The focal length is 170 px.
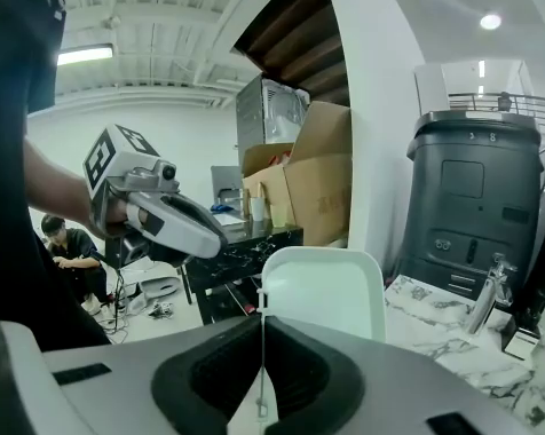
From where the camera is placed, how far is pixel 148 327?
109.4cm

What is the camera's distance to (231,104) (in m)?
2.904

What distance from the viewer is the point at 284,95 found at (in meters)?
1.385

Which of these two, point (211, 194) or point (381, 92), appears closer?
point (381, 92)

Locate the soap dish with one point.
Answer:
(322,291)

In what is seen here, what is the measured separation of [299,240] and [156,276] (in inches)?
80.19

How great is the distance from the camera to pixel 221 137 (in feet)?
9.596

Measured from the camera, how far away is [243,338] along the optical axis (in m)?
0.081

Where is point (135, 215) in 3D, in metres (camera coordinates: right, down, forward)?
(-0.144, -0.004, 0.155)

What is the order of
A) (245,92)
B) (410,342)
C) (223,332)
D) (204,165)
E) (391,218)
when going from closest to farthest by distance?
1. (223,332)
2. (410,342)
3. (391,218)
4. (245,92)
5. (204,165)

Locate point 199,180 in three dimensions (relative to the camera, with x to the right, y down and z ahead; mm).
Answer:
(-1235, -648, 2808)

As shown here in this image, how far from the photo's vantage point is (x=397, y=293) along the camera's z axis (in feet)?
1.103

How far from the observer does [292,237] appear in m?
0.735

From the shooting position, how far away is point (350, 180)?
38.54 inches

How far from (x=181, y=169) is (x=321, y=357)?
3117 mm

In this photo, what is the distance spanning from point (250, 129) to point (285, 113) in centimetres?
34.3

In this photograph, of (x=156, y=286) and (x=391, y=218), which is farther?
(x=156, y=286)

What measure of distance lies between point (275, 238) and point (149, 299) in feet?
5.058

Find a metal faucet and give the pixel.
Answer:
(491,278)
